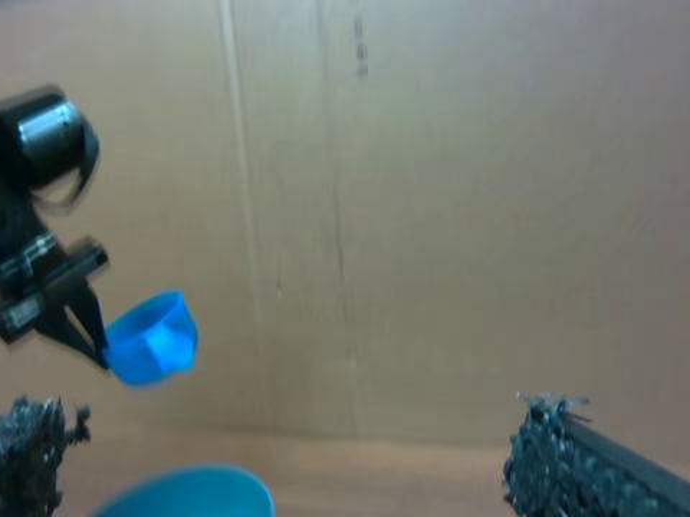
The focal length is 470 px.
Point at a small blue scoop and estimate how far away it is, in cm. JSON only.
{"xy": [150, 352], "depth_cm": 38.1}
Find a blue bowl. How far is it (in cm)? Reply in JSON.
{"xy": [207, 490], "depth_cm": 45.6}
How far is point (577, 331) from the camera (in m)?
0.564
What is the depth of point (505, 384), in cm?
60.1
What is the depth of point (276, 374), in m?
0.711
